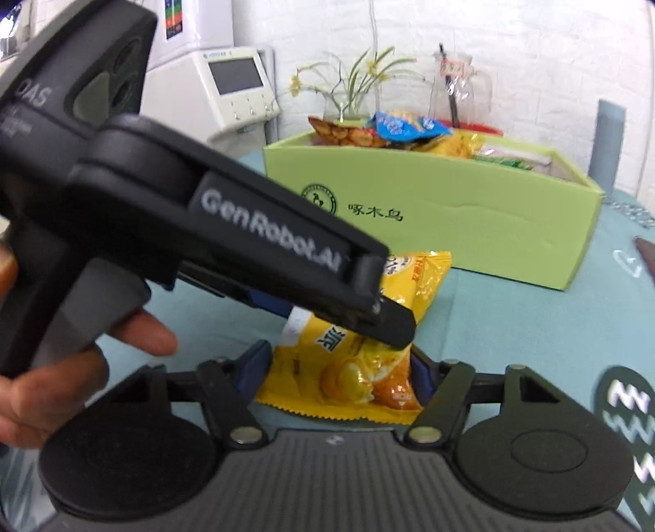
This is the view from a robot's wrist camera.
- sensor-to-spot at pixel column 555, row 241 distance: 196 mm
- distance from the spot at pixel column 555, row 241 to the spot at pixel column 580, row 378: 109 mm
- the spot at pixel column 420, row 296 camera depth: 157 mm
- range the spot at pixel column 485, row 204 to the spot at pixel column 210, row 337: 223 mm
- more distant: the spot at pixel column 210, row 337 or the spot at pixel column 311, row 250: the spot at pixel column 210, row 337
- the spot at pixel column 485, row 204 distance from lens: 208 mm
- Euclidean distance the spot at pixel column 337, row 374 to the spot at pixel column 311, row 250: 80 mm
